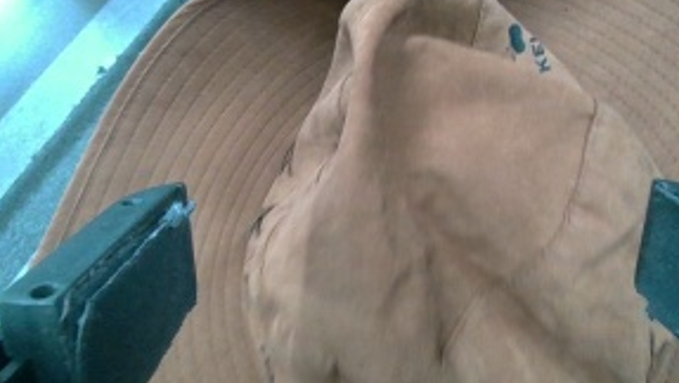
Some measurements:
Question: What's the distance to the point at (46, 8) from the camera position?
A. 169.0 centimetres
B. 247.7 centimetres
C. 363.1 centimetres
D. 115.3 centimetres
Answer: A

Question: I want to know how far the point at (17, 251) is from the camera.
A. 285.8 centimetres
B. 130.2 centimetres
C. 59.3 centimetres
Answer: B

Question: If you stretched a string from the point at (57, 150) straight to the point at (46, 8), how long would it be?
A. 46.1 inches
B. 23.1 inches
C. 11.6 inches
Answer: B

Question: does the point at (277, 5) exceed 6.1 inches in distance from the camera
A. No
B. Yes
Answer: B

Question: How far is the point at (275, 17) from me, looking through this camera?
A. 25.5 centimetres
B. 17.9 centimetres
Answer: A

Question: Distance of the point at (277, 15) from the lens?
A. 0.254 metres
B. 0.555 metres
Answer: A

